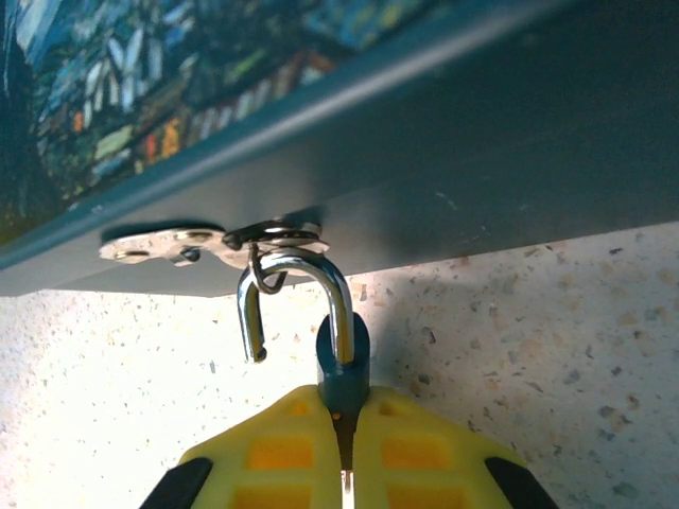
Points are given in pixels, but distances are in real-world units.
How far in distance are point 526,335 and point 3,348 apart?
342 mm

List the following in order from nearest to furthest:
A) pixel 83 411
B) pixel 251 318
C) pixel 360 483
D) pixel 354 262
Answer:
pixel 360 483 < pixel 251 318 < pixel 354 262 < pixel 83 411

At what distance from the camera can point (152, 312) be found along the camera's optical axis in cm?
17.7

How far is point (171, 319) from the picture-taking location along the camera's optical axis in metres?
0.167

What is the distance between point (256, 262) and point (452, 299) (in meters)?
0.050

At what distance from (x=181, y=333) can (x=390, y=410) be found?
0.357 feet

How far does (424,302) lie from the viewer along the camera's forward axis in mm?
102

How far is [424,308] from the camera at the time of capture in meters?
0.102

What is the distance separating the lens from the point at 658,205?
0.222 ft

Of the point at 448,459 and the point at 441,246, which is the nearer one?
the point at 448,459

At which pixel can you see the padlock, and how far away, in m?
(343,366), 0.080 m

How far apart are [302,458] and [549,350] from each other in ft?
0.175

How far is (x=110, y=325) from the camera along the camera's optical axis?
0.197 m

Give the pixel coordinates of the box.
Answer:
[446, 117]

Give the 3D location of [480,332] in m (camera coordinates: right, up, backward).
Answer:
(0.031, -0.017, -0.093)

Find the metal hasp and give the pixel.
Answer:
(202, 244)

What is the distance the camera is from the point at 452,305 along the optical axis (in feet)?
0.322

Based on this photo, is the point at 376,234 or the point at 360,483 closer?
the point at 360,483

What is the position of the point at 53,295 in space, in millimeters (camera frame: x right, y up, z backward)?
(-171, -22, -245)

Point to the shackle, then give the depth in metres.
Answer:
[302,265], 0.073 metres

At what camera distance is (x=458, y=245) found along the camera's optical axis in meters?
0.088
